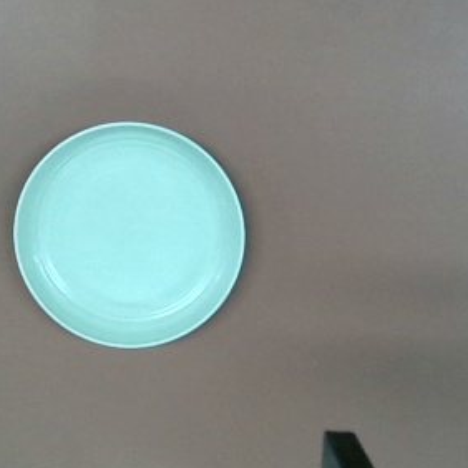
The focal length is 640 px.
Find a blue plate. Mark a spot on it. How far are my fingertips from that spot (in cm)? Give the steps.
Where the fingertips would meet: pixel (139, 445), depth ≈ 16.4 cm
Blue plate: pixel (128, 213), depth ≈ 56.9 cm
Forward = object depth − fingertip depth = 56.9 − 16.4 = 40.5 cm
Right of the fingertips ≈ -3.6 cm
Down from the fingertips ≈ -5.8 cm
Distance = √(forward² + right² + down²) = √(40.5² + (-3.6)² + (-5.8)²) = 41.1 cm
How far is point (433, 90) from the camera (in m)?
0.556
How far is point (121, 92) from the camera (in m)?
0.559
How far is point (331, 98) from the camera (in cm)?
55.8
